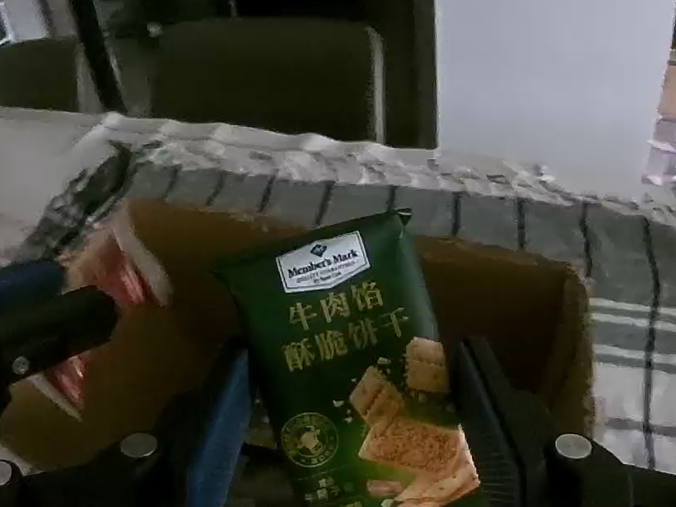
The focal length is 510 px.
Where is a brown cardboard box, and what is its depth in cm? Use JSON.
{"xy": [513, 300], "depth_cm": 21.2}
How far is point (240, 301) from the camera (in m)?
0.112
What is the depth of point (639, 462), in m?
0.251
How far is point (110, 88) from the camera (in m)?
1.889
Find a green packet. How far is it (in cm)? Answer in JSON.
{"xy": [348, 359], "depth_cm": 10.9}
